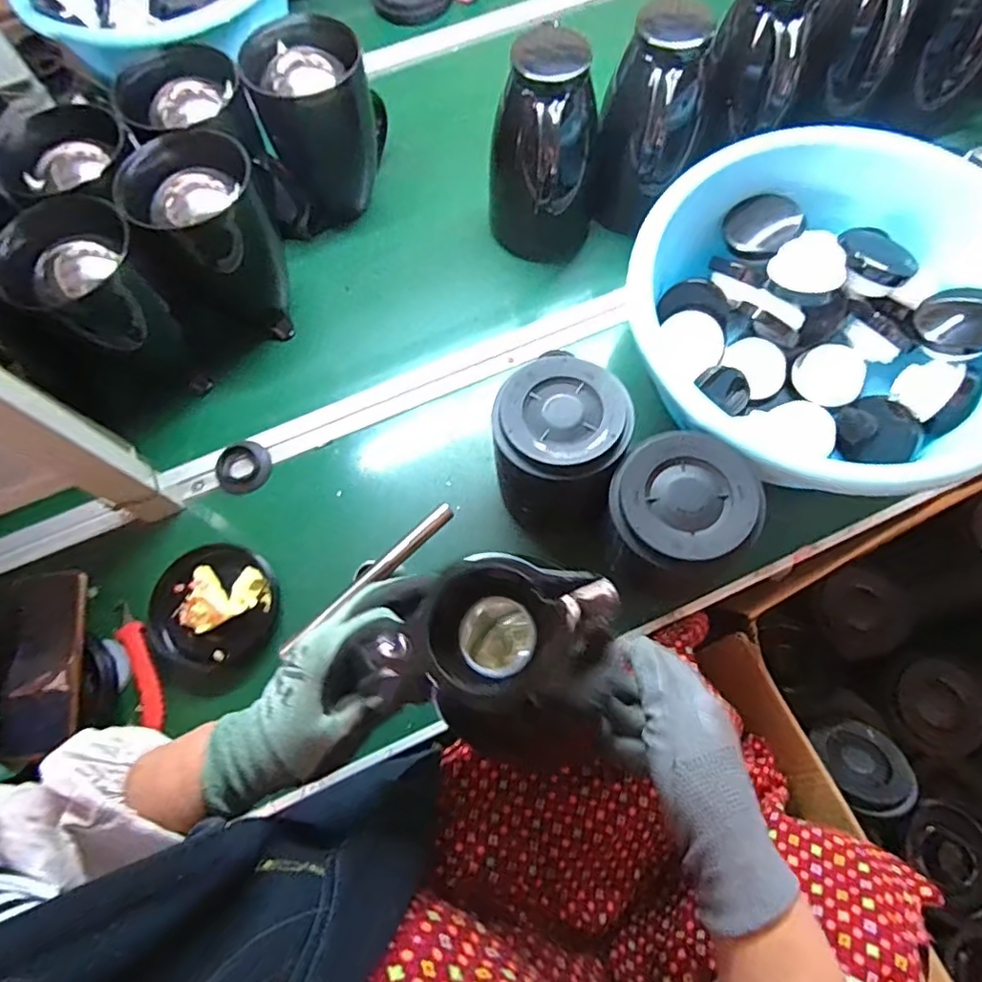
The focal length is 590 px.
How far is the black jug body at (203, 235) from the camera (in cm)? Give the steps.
Opposite edges: (131, 153), (291, 337)
True size ≈ 25.7 cm
Size in the image = √((291 - 131)² + (337 - 153)²) = 244 px
Distance = focal length × true size / size in the image = 590 × 25.7 / 244 = 62.1 cm
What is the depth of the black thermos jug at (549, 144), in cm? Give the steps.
Opposite edges: (552, 22), (534, 263)
True size ≈ 26.5 cm
Size in the image = √((552 - 534)² + (263 - 22)²) = 242 px
Distance = focal length × true size / size in the image = 590 × 26.5 / 242 = 64.6 cm
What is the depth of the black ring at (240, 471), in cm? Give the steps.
Opposite edges: (215, 467), (273, 467)
True size ≈ 6.1 cm
Size in the image = 273 - 215 = 58 px
Distance = focal length × true size / size in the image = 590 × 6.1 / 58 = 62.1 cm
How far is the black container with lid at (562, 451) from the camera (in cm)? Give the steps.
Opposite edges: (562, 352), (562, 530)
True size ≈ 17.0 cm
Size in the image = 530 - 352 = 178 px
Distance = focal length × true size / size in the image = 590 × 17.0 / 178 = 56.3 cm
